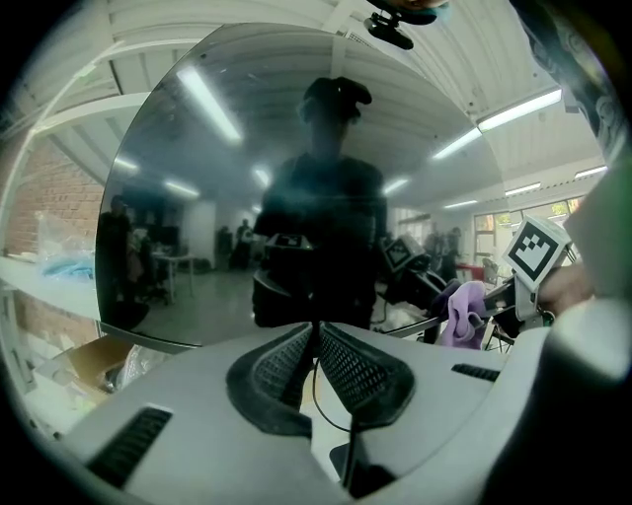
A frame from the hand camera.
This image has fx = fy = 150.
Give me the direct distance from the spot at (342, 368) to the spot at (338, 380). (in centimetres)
1.3
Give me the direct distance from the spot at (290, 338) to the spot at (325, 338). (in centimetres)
2.9
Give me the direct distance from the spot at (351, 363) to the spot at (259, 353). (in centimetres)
5.0
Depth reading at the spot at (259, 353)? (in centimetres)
6.2
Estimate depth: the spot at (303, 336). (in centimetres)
9.5
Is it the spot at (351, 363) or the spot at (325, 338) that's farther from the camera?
spot at (325, 338)
